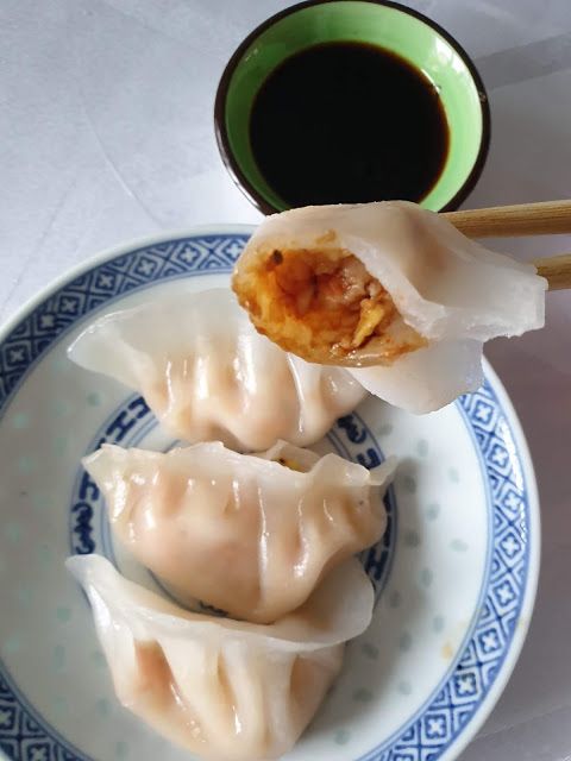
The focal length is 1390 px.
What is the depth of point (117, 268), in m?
0.377
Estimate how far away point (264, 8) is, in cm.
42.7
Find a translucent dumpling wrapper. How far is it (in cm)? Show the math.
Pixel: (386, 296)
Edge pixels: (236, 265), (538, 327)
Apparent size = √((538 - 236)² + (327 - 265)²) = 308 px
Real size ≈ 6.4 cm
Depth = focal length · real size / apparent size = 1390 · 6.4 / 308 = 28.9 cm
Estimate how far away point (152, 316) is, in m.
0.386
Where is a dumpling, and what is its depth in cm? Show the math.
Pixel: (240, 520)
Edge pixels: (110, 510), (383, 532)
Apparent size = √((383 - 110)² + (532 - 510)²) = 274 px
Real size ≈ 7.4 cm
Depth = focal length · real size / apparent size = 1390 · 7.4 / 274 = 37.5 cm
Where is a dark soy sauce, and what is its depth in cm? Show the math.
Pixel: (347, 127)
Edge pixels: (250, 120), (447, 132)
Apparent size = √((447 - 250)² + (132 - 120)²) = 197 px
Real size ≈ 5.6 cm
Depth = focal length · real size / apparent size = 1390 · 5.6 / 197 = 39.5 cm
